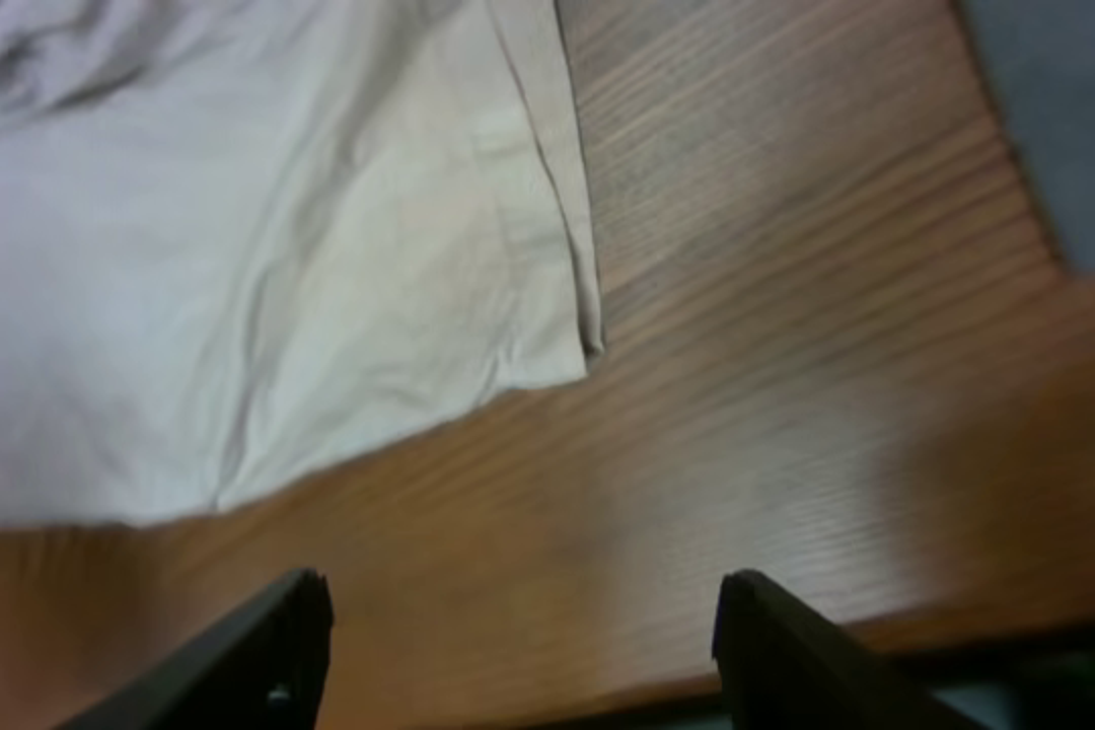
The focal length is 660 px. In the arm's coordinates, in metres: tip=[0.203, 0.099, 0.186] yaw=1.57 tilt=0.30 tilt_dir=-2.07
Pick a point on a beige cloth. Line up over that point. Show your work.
Beige cloth: at (236, 260)
Spot straight below the gripper: (646, 317)
Offset right in the image ≈ -0.203 m
Offset up in the image ≈ 0.015 m
Image right, in the arm's axes = (cos(yaw), sin(yaw)) = (cos(1.57), sin(1.57)) = (0.001, 1.000)
Image up, in the arm's axes = (-sin(yaw), cos(yaw)) = (-1.000, 0.001)
Move = offset right · image right + offset up · image up = -0.203 · (0.001, 1.000) + 0.015 · (-1.000, 0.001) = (-0.015, -0.203) m
Target = tip + move = (0.203, 0.099) + (-0.015, -0.203) = (0.188, -0.104) m
Length of the move = √((-0.015)² + (-0.203)²) = 0.204 m
Lined up before moving (within 0.02 m)? 0.204 ≥ 0.02, so no
